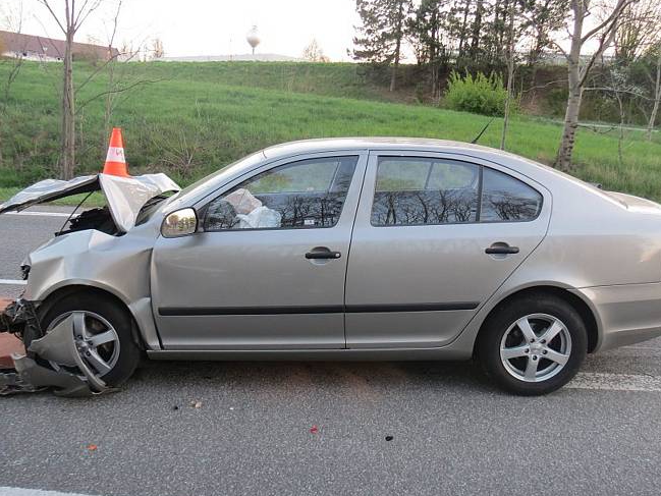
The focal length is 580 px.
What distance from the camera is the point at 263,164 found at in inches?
142

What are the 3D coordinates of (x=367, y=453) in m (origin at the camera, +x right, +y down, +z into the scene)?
(0.19, 1.05, 2.97)

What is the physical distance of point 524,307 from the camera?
3477 mm

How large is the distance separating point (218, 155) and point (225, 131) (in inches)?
63.4

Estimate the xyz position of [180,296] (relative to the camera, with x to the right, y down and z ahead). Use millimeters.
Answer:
(-892, 291, 3431)

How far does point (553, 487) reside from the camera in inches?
107

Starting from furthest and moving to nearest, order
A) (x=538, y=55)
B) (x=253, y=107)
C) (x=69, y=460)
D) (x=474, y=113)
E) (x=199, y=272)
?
1. (x=474, y=113)
2. (x=253, y=107)
3. (x=538, y=55)
4. (x=199, y=272)
5. (x=69, y=460)

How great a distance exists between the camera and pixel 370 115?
827 inches

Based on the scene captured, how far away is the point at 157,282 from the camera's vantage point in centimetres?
343

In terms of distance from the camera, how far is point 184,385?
12.0ft

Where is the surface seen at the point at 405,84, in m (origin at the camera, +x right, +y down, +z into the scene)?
(5.85, -12.75, 44.73)

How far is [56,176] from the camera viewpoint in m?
13.7

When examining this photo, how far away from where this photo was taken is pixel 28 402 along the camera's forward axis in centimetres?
339

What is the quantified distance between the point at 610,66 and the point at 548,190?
18.4 meters

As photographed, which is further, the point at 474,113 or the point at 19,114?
the point at 474,113

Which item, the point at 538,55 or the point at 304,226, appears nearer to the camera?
the point at 304,226

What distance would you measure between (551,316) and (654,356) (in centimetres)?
129

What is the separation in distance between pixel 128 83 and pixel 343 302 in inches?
571

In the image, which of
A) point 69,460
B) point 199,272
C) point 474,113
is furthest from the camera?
point 474,113

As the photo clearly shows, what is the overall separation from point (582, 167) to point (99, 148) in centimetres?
1227

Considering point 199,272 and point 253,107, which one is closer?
point 199,272

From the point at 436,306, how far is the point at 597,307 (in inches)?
38.2

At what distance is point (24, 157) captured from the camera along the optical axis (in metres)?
14.5
